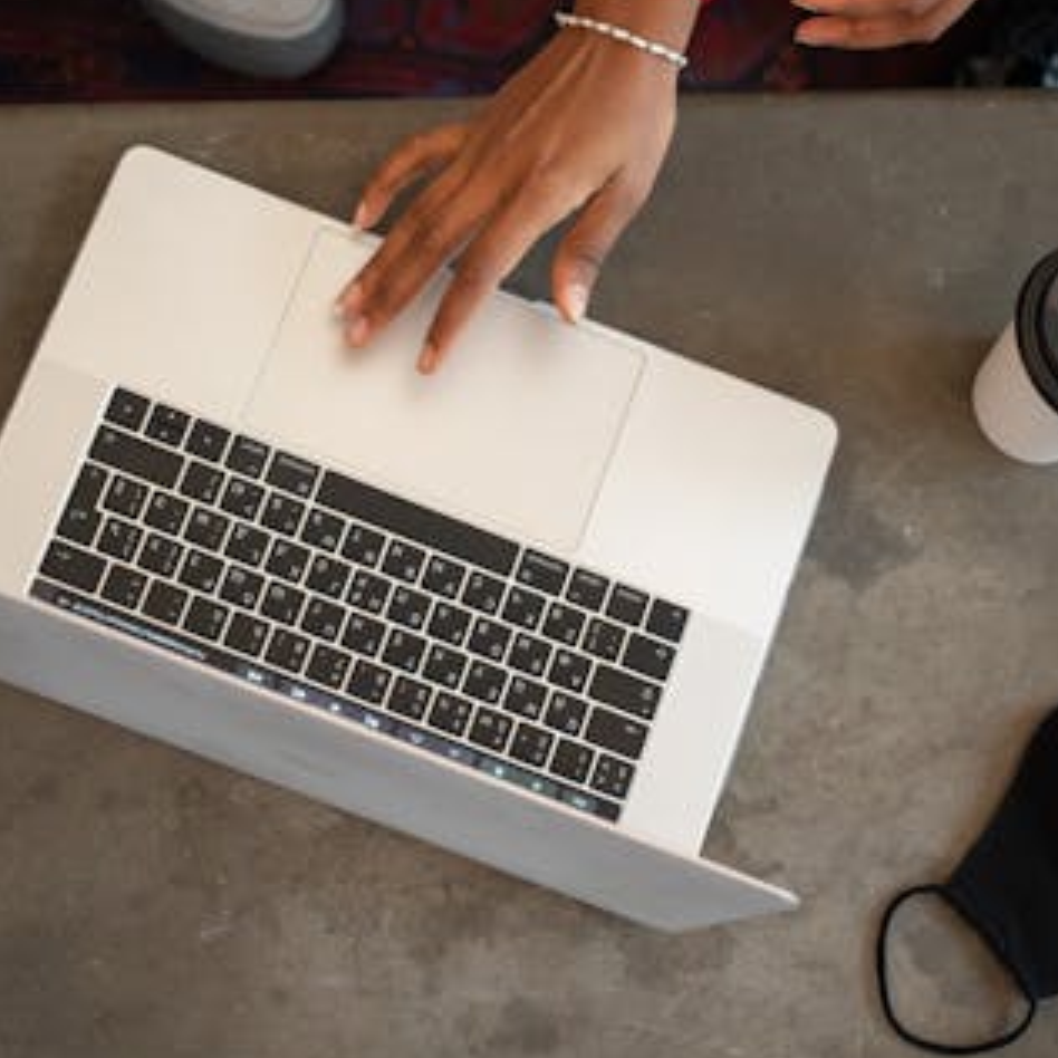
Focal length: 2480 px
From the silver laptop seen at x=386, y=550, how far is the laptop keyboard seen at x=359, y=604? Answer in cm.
2.6 cm
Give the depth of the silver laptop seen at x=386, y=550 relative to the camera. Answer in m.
1.070 m
